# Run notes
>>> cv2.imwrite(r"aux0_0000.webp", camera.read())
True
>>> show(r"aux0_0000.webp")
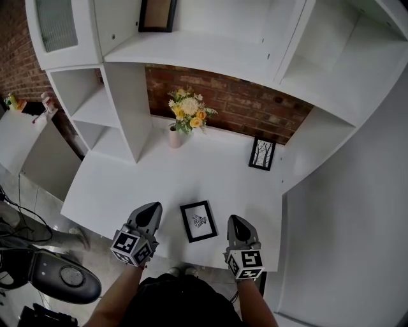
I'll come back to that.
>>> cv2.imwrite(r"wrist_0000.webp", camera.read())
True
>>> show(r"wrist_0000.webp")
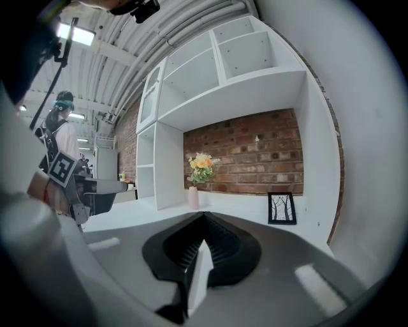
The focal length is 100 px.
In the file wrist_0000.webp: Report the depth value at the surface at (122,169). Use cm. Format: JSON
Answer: {"result_cm": 179.3}
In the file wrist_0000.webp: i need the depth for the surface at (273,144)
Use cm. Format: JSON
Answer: {"result_cm": 45.3}
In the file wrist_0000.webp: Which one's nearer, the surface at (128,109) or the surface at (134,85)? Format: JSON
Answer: {"result": "surface at (134,85)"}
